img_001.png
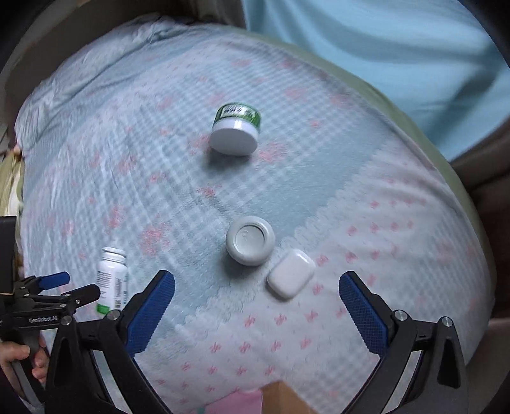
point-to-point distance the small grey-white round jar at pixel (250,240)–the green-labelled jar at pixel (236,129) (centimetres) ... 14.2
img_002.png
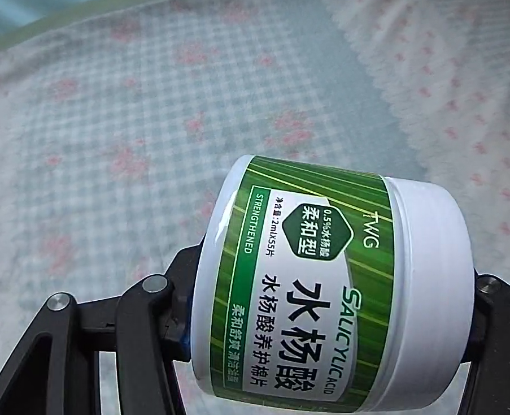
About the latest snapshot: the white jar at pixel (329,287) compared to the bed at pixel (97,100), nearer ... white jar
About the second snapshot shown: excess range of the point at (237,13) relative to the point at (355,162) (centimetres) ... 9.2
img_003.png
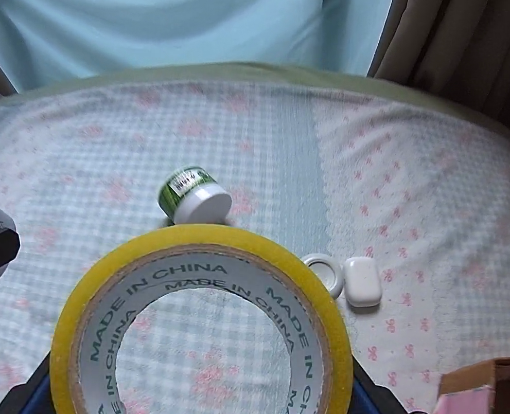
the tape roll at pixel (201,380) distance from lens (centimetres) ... 27.8
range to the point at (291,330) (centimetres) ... 10.2
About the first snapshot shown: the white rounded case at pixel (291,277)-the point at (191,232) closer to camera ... white rounded case at pixel (291,277)
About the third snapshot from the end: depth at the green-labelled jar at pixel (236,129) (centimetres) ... 23.3
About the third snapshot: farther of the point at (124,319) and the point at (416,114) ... point at (416,114)
